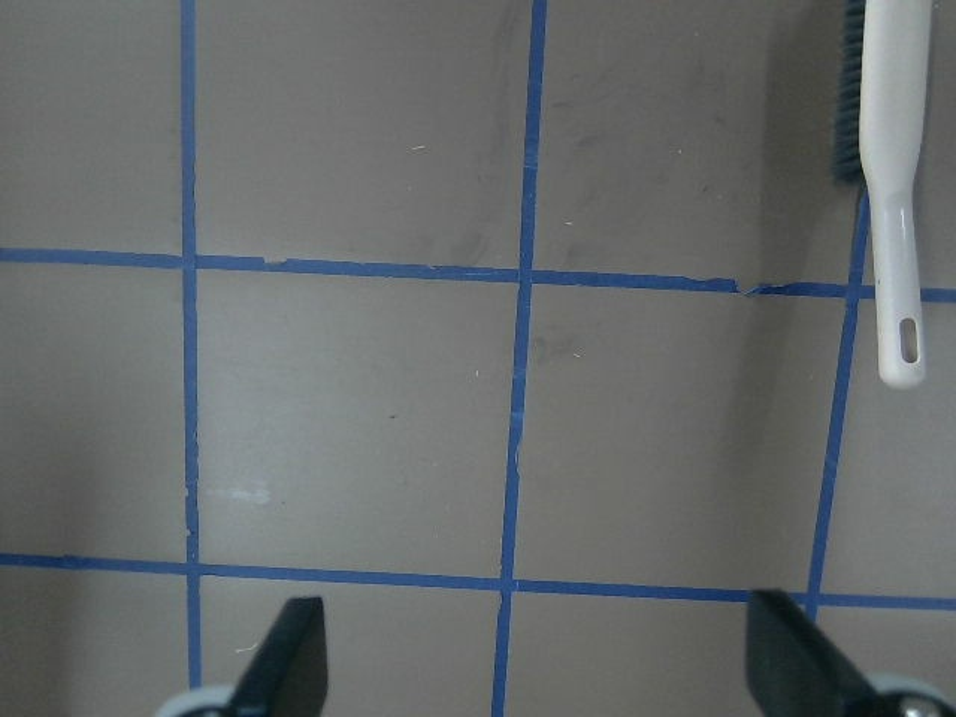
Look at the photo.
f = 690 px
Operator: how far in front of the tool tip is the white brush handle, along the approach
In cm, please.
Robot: About 28.7 centimetres.
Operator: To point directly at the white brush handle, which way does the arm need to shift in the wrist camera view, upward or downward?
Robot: Up.
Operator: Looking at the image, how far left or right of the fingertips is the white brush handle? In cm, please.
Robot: 23.9 centimetres right.
